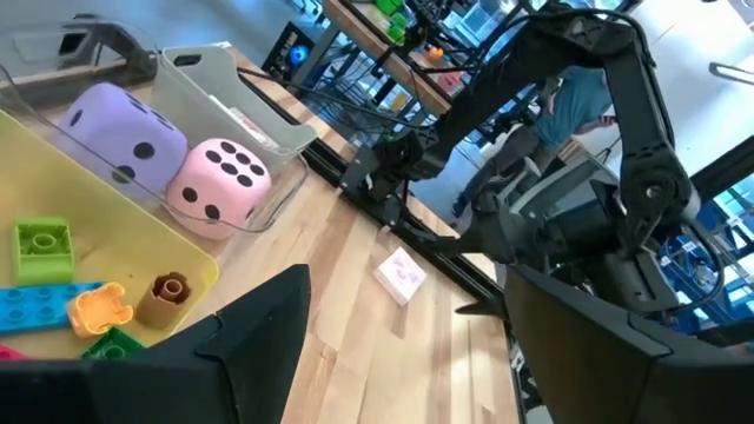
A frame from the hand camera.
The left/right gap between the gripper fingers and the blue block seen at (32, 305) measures 258 millimeters to the left.
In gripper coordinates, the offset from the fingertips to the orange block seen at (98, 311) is 218 millimeters to the left, 106 millimeters down and 140 millimeters forward.
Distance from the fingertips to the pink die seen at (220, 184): 316 millimeters.
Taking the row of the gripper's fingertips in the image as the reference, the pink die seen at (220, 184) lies above it.
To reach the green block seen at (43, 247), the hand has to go left.
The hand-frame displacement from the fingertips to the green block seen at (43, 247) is 267 millimeters to the left, 66 millimeters down and 164 millimeters forward.
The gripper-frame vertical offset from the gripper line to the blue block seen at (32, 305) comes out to 97 millimeters down.
